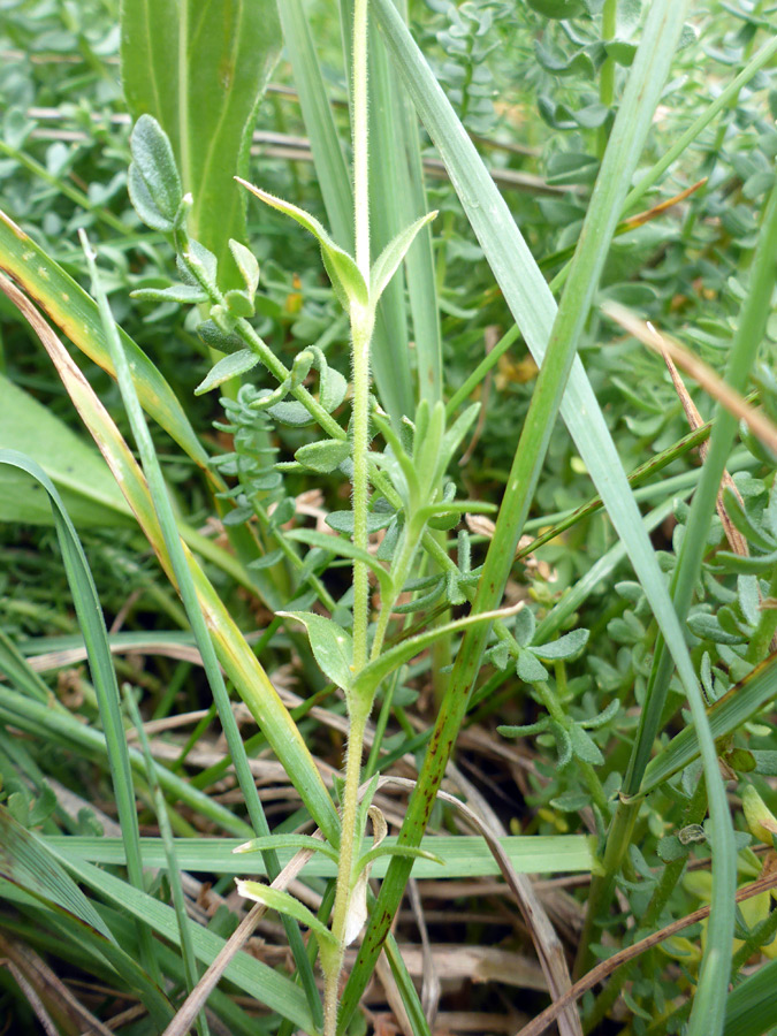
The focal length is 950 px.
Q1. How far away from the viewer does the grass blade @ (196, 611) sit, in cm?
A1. approximately 10.3 centimetres

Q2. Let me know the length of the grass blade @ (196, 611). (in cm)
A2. approximately 8.9 centimetres

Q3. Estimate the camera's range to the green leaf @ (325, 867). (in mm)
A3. approximately 121 millimetres

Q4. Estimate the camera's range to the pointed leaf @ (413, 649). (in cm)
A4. approximately 8.7 centimetres

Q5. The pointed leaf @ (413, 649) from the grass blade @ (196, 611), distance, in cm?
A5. approximately 2.8 centimetres

